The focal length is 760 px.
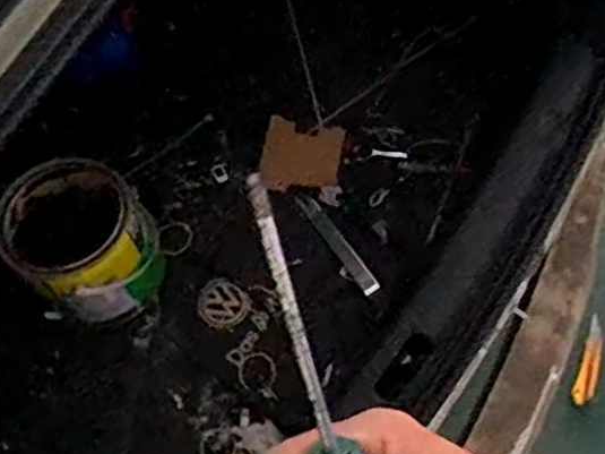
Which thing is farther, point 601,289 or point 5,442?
point 601,289

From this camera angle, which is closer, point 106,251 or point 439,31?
point 106,251

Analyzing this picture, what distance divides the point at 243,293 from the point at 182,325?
0.293ft

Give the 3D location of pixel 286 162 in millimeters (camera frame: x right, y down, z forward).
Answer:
(-22, -92, 1084)

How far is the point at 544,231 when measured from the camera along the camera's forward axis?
0.90 meters

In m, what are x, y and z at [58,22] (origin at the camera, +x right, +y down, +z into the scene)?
(-0.138, -0.116, 0.439)

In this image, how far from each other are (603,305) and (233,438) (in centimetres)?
85.0

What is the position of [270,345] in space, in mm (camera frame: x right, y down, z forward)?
(-41, 155, 986)

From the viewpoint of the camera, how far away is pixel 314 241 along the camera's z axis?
102.8 cm

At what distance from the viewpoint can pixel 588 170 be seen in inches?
39.60

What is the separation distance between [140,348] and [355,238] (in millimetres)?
317

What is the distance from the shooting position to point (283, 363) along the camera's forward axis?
38.61 inches

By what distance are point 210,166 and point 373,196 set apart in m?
0.24

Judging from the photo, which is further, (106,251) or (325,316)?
(325,316)

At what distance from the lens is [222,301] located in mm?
995

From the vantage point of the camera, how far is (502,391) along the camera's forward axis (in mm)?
965

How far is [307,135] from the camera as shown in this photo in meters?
1.07

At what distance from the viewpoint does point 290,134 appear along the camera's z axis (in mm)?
1074

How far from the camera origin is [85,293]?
0.88 metres

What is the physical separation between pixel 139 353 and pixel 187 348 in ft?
0.22

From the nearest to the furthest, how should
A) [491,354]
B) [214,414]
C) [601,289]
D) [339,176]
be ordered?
[491,354] → [214,414] → [339,176] → [601,289]

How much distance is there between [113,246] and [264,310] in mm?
227

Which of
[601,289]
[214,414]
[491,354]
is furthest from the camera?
[601,289]
